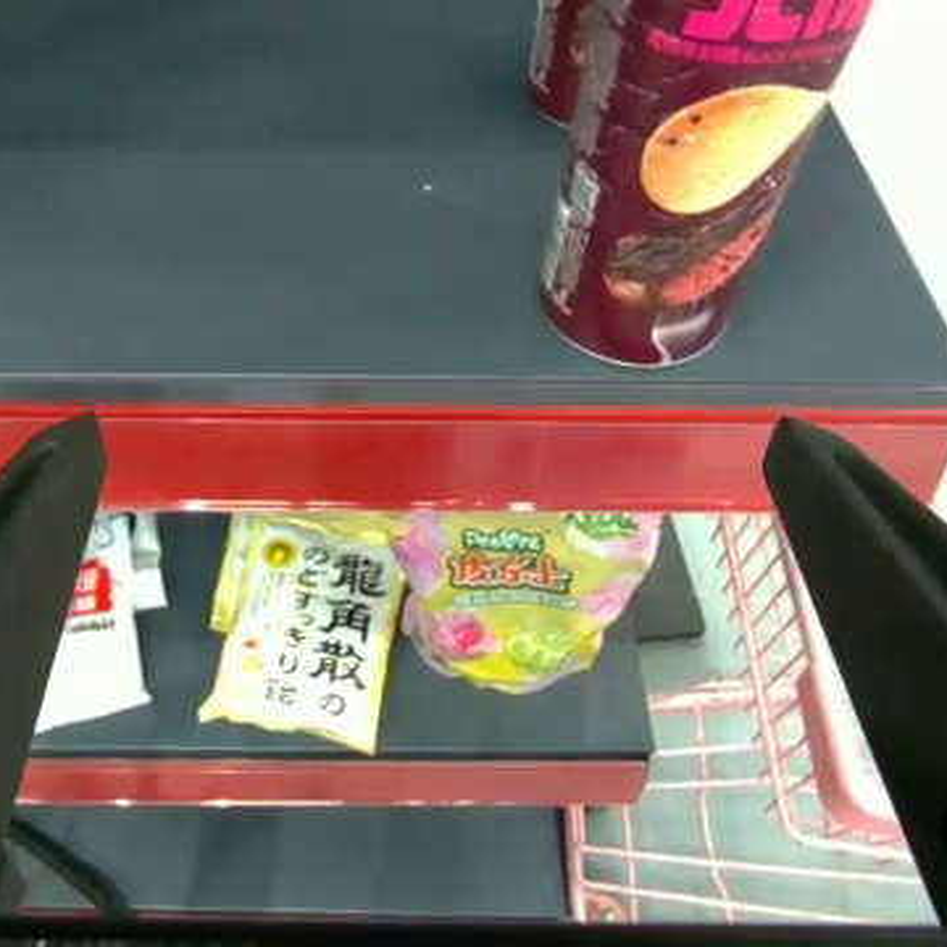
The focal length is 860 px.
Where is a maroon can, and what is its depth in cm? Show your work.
Position in the image: (685, 188)
Edge pixels: (569, 147), (785, 190)
Span in the image = √((785 − 569)² + (190 − 147)²) = 220 px
True span ≈ 6.2 cm
Depth = focal length × true span / span in the image = 860 × 6.2 / 220 = 24.2 cm
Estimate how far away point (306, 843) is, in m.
0.95
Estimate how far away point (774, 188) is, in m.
0.24
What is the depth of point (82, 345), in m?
0.29
